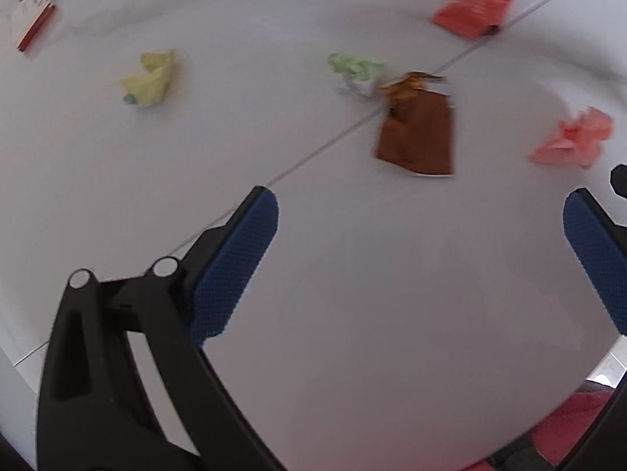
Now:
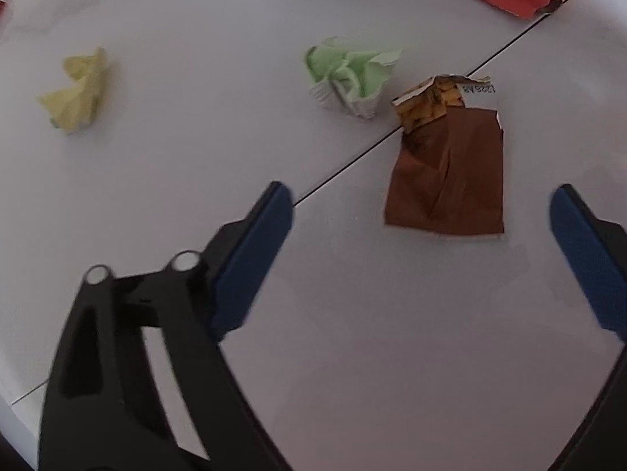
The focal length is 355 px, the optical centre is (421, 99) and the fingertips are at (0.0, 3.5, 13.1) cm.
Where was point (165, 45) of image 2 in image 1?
[222, 49]
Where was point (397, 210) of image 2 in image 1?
[384, 152]
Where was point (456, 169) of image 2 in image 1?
[421, 130]
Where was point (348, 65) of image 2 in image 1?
[358, 64]
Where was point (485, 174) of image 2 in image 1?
[439, 135]
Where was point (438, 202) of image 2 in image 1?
[410, 151]
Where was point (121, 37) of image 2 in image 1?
[183, 42]
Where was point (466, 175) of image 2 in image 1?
[427, 135]
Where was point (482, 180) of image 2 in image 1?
[437, 139]
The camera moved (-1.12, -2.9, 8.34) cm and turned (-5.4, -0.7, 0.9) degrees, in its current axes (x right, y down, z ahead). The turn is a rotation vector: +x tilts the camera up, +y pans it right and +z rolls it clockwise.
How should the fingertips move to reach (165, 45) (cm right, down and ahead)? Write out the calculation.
In image 1: (222, 49)
Lens distortion: too large to triangulate
Depth by eye ~ 15.2 cm
Right of the camera ~ -13.7 cm
Down from the camera ~ -2.9 cm
From the fingertips = (right, down, depth) - fingertips = (-13.7, -2.9, 15.2) - (0.0, 3.5, 13.1) = (-13.7, -6.4, 2.1) cm
Between the fingers? no
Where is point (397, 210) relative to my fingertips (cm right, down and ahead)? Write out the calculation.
In image 1: (384, 152)
Lens distortion: small
Corrected for the turn = (384, 152) rotated by (5.4, 0.7, -0.9) degrees = (389, 119)
Parallax in y = 119 - 210 = -91 px
Pixels from centre = 119 - 99 = 20 px
Depth = (focal length * move down - pixels from centre * move ahead) / parallax = (355 * (-2.9) - 20 * 8.34) / (-91) = (-1029.5 - 166.8) / (-91) = -1196.3 / (-91) = 13.1 cm
Right of the camera ~ -1.0 cm
Down from the camera ~ 4.3 cm
From the fingertips = (right, down, depth) - fingertips = (-1.0, 4.3, 13.1) - (0.0, 3.5, 13.1) = (-1.0, 0.8, 0.0) cm
Between the fingers? yes
